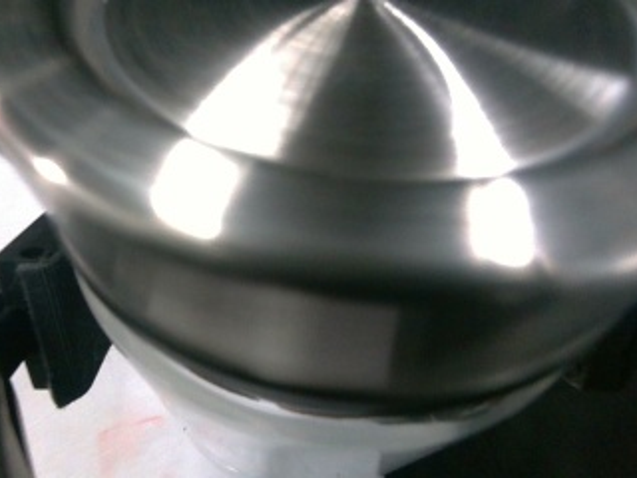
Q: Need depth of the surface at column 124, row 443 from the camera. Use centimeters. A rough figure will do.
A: 17
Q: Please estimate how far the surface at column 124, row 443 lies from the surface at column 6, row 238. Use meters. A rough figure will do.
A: 0.13
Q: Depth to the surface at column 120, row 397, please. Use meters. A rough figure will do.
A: 0.18
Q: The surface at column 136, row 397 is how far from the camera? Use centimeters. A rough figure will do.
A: 18
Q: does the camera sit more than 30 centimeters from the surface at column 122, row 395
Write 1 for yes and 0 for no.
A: 0
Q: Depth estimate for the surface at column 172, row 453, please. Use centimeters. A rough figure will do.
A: 17
